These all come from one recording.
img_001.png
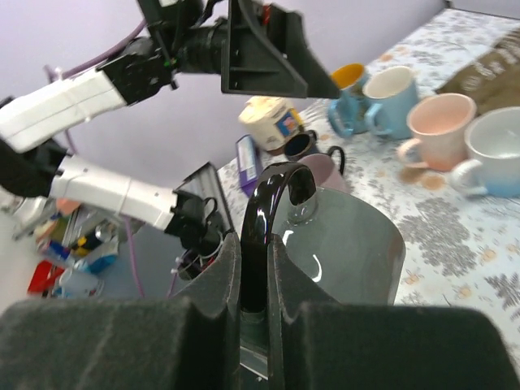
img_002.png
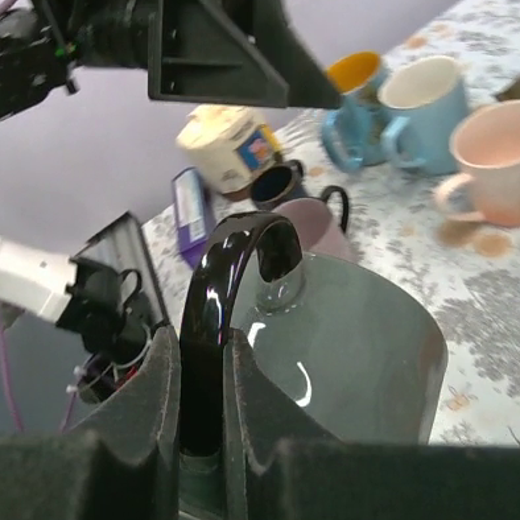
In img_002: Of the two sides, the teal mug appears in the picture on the right.
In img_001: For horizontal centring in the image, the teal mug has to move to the left.
